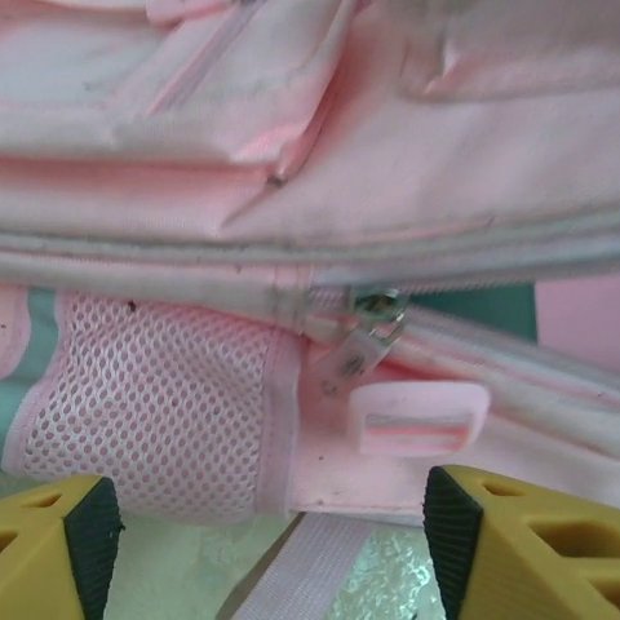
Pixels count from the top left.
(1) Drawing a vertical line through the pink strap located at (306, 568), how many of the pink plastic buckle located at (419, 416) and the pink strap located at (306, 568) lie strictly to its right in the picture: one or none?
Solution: One
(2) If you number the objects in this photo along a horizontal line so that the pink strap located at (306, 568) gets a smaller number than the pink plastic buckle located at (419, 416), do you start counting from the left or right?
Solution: Left
